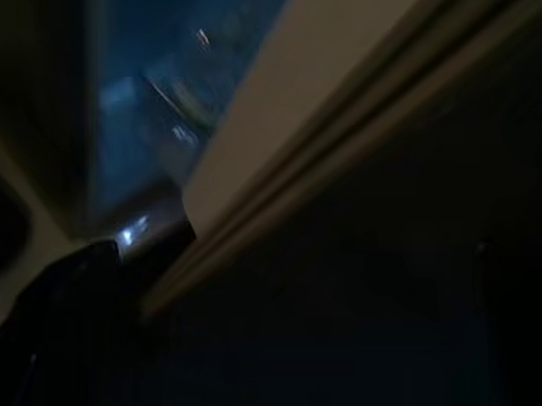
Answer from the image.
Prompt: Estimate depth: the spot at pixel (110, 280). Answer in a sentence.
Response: It's roughly 0.105 m from the lens.

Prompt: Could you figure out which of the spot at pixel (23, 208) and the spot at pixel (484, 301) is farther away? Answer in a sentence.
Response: The spot at pixel (23, 208) is further.

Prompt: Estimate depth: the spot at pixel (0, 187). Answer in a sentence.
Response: The camera is 0.694 m from the spot at pixel (0, 187).

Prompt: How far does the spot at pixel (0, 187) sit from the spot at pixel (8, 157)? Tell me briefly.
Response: About 0.035 m.

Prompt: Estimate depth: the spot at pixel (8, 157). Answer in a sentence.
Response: It's roughly 0.694 m from the lens.

